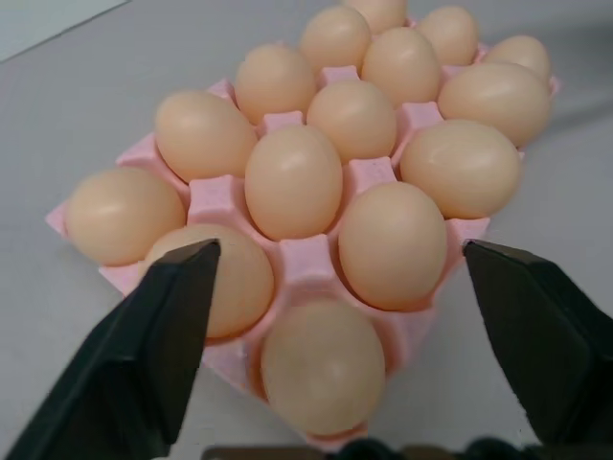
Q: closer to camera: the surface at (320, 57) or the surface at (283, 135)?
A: The surface at (283, 135).
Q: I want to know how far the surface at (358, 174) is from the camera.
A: 0.148 m.
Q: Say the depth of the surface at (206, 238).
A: 0.120 m.
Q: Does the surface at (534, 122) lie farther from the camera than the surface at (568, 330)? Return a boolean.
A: True
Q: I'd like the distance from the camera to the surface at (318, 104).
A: 0.154 m.
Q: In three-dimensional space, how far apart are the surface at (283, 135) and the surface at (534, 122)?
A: 0.107 m.
